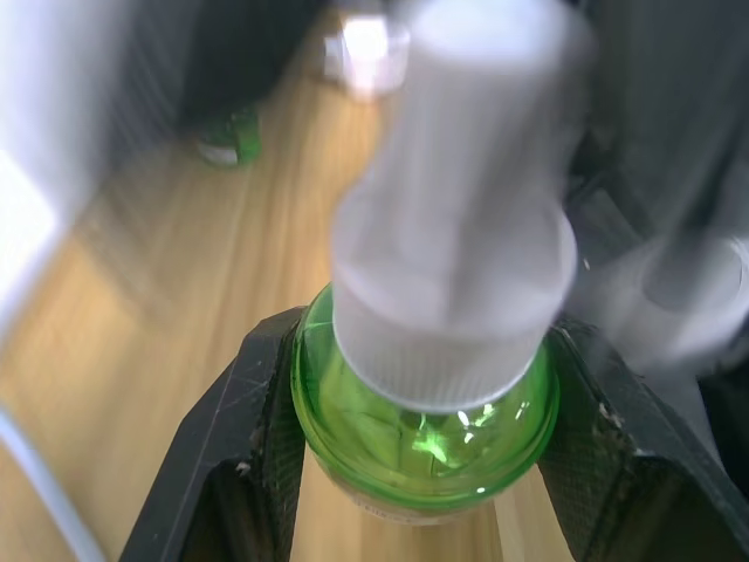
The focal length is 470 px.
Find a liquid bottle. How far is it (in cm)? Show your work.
Position in the image: (425, 386)
Opposite edges: (333, 242), (572, 273)
Apparent size = √((572 − 333)² + (273 − 242)²) = 241 px
Actual size ≈ 3.2 cm
Distance = focal length × actual size / apparent size = 470 × 3.2 / 241 = 6.2 cm
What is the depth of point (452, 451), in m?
0.07
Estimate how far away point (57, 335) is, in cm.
22.1
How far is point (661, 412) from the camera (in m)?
0.06
